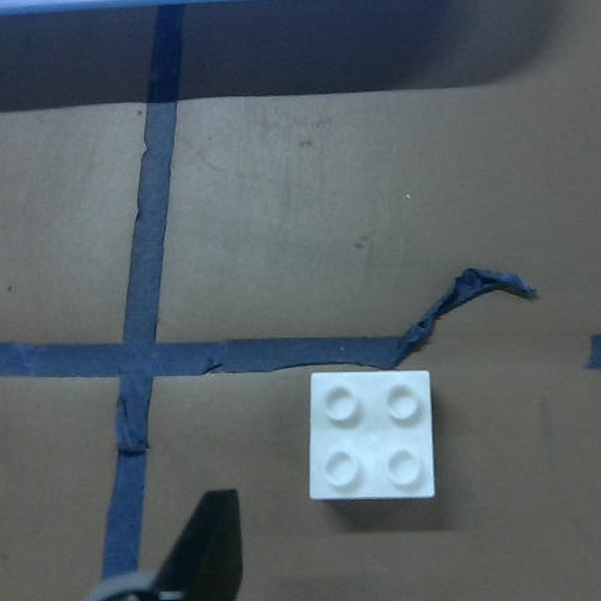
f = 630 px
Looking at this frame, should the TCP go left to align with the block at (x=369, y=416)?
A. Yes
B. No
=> A. Yes
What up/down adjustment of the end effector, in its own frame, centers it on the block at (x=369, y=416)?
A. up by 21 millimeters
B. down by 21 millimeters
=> A. up by 21 millimeters
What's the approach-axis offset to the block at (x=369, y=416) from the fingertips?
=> 7 millimeters
